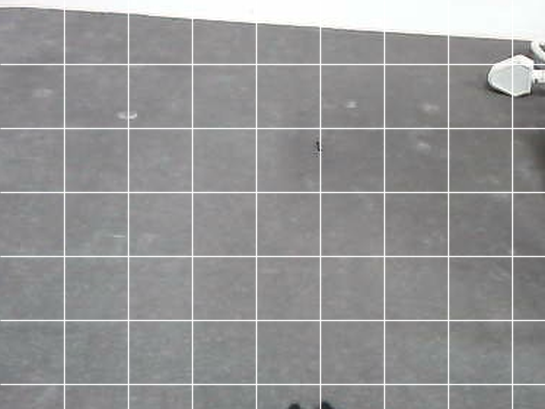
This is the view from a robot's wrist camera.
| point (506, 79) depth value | 58 cm |
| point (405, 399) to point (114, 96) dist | 36 cm |
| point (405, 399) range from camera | 27 cm |
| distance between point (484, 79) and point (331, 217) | 30 cm |
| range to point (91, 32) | 67 cm |
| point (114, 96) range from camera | 54 cm |
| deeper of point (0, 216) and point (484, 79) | point (484, 79) |
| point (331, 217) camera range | 40 cm |
